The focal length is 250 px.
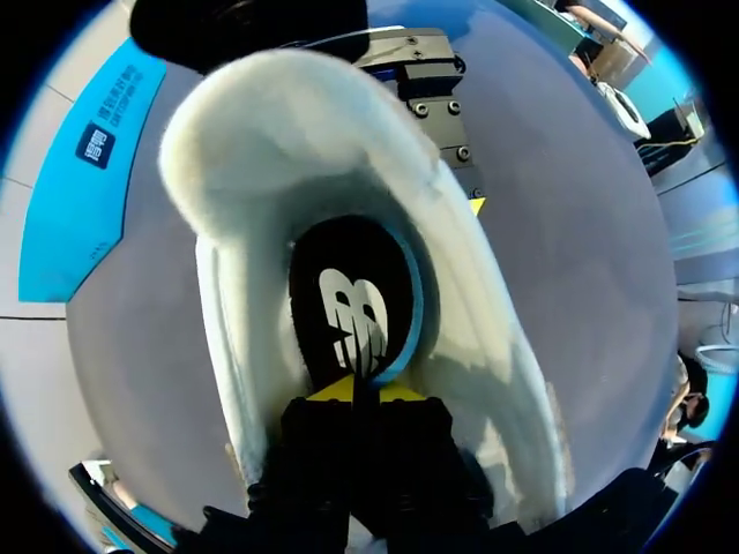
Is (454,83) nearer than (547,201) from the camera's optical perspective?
Yes

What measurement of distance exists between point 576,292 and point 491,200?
0.094 metres

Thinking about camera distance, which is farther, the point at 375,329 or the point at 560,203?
the point at 560,203

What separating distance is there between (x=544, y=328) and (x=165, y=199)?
32.2cm

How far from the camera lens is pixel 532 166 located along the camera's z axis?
13.7cm

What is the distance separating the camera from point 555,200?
0.134 m

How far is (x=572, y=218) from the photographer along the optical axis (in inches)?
5.22

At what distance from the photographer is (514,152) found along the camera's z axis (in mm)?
139

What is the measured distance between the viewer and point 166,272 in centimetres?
15.0

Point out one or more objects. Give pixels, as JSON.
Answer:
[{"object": "black insole", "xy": [358, 306]}]

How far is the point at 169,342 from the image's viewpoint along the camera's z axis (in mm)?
146

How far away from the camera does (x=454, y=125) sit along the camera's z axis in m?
0.077

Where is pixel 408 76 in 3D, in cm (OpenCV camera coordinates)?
(1.4, -7.4, 6.4)

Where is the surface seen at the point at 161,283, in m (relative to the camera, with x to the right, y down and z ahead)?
(-0.173, 0.001, 0.150)

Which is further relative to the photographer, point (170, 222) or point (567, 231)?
point (170, 222)

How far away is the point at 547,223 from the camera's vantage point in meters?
0.134

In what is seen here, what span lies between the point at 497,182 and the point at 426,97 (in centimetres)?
9.1
